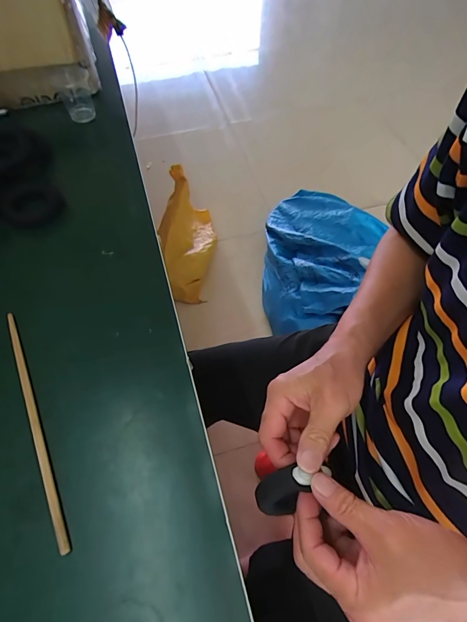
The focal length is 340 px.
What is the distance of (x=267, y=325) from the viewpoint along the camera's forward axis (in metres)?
1.233

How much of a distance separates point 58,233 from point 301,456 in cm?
38.4

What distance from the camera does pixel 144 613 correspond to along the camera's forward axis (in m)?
0.234

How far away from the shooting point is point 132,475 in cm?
28.1

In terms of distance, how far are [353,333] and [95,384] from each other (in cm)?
25.4

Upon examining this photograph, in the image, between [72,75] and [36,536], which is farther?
[72,75]

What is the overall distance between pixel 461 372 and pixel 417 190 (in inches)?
7.31

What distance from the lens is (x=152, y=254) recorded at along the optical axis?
1.375 feet

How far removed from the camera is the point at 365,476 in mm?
400

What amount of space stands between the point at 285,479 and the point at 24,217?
430mm

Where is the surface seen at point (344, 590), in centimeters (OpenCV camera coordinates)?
(7.5, 19.0, 23.0)

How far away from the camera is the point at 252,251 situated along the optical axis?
4.476 ft

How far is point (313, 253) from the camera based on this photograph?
1.118m

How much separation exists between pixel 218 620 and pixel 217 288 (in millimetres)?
1058

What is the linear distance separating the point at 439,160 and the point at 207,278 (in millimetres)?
963

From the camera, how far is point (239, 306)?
1.254 meters

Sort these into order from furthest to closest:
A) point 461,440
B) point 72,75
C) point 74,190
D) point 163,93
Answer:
1. point 163,93
2. point 72,75
3. point 74,190
4. point 461,440

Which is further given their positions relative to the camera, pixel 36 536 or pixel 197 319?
pixel 197 319

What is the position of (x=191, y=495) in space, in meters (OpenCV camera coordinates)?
(-0.034, 0.149, 0.274)

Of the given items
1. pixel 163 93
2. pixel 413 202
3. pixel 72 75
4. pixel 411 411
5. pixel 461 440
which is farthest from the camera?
pixel 163 93

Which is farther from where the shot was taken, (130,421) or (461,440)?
(130,421)

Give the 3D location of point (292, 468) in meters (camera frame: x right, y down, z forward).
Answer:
(0.049, 0.131, 0.280)

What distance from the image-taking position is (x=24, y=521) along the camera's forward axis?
267mm
